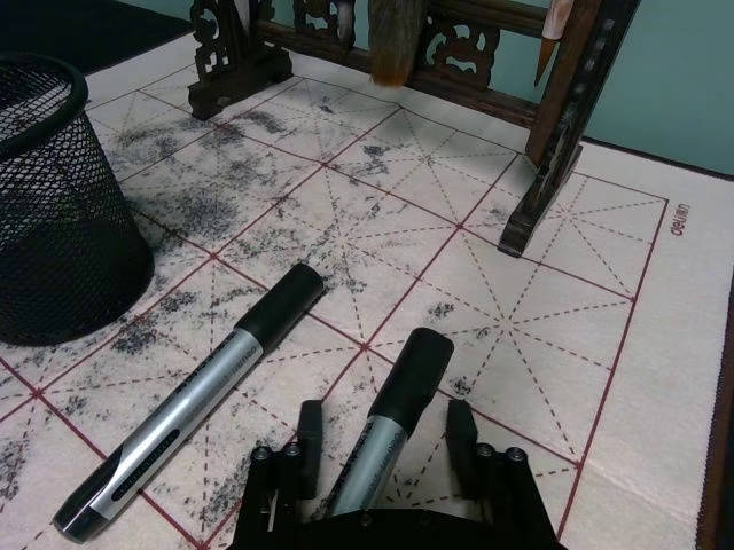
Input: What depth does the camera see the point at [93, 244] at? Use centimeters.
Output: 19.1
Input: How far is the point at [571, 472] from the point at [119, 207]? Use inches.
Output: 8.7
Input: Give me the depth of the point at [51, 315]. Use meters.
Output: 0.194
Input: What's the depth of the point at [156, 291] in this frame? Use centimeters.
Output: 22.8
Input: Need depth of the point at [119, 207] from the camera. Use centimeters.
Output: 20.6
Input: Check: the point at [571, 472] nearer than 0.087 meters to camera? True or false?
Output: False.
